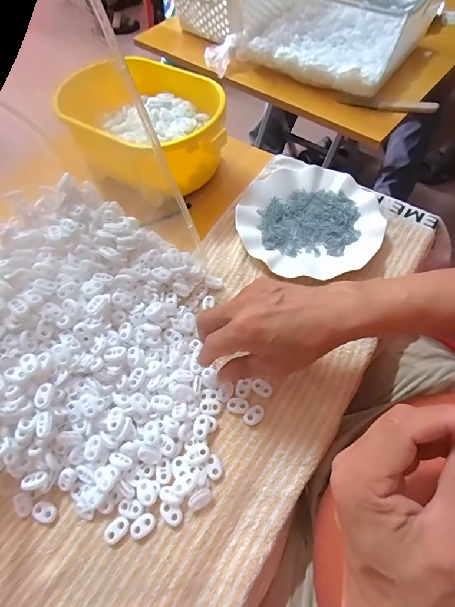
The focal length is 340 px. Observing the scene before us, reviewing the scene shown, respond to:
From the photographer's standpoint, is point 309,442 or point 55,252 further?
point 55,252

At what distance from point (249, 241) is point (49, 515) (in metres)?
0.352

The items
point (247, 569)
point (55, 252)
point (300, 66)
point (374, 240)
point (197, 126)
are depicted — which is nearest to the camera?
point (247, 569)

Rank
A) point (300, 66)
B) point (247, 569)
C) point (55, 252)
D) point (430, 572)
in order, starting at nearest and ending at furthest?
point (430, 572) < point (247, 569) < point (55, 252) < point (300, 66)

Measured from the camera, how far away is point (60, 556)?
29.5 cm

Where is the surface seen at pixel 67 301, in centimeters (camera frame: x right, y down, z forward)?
(-16.0, -0.2, 34.2)

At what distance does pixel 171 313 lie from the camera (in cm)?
38.8

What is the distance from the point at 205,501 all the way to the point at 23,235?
31.5 cm

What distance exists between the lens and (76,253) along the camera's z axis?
1.220ft

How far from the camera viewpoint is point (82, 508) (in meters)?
0.308

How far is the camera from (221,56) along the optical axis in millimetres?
655

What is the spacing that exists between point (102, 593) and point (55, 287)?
272 mm

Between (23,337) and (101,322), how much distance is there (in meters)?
0.071

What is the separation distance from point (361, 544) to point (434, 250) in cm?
43.2

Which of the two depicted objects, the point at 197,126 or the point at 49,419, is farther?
the point at 197,126

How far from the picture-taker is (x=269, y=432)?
33.8 centimetres

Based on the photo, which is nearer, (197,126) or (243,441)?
(243,441)

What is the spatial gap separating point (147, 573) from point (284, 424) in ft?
0.562

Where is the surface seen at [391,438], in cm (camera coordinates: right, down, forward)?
(8.3, 6.8, 17.5)

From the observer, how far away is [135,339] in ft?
1.182

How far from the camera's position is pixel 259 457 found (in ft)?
1.075

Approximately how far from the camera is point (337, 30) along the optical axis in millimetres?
690

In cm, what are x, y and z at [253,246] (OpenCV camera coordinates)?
(3.2, -7.1, 43.2)
